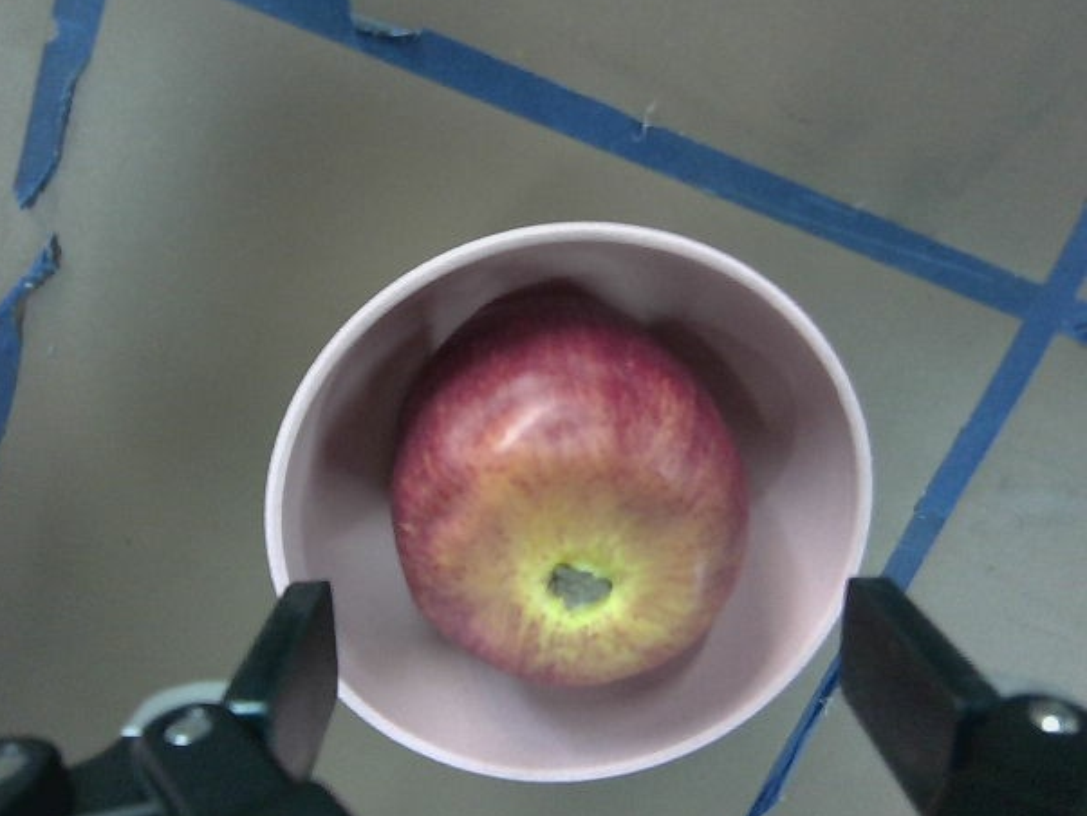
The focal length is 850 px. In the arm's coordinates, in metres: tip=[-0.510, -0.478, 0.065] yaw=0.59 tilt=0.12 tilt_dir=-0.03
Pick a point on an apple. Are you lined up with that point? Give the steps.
Apple: at (567, 486)
Where the gripper would land: (584, 606)
Error right in the image ~ -0.004 m
Error up in the image ~ 0.027 m
Image right, in the arm's axes = (cos(yaw), sin(yaw)) = (cos(0.59), sin(0.59)) = (0.831, 0.556)
Image up, in the arm's axes = (-sin(yaw), cos(yaw)) = (-0.556, 0.831)
Move = error right * image right + error up * image up = -0.004 * (0.831, 0.556) + 0.027 * (-0.556, 0.831) = (-0.018, 0.020) m
New position = tip + move = (-0.510, -0.478) + (-0.018, 0.020) = (-0.528, -0.458) m
Length of the move = sqrt((-0.018)**2 + 0.020**2) = 0.027 m
Lined up (within 0.02 m)? 0.027 >= 0.02, so no
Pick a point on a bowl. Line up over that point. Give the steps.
Bowl: at (775, 378)
Where the gripper would land: (584, 606)
Error right in the image ~ 0.047 m
Error up in the image ~ 0.034 m
Image right, in the arm's axes = (cos(yaw), sin(yaw)) = (cos(0.59), sin(0.59)) = (0.831, 0.556)
Image up, in the arm's axes = (-sin(yaw), cos(yaw)) = (-0.556, 0.831)
Move = error right * image right + error up * image up = 0.047 * (0.831, 0.556) + 0.034 * (-0.556, 0.831) = (0.020, 0.054) m
New position = tip + move = (-0.510, -0.478) + (0.020, 0.054) = (-0.490, -0.424) m
Length of the move = sqrt(0.020**2 + 0.054**2) = 0.058 m
Already lined up (within 0.02 m)? 0.058 >= 0.02, so no
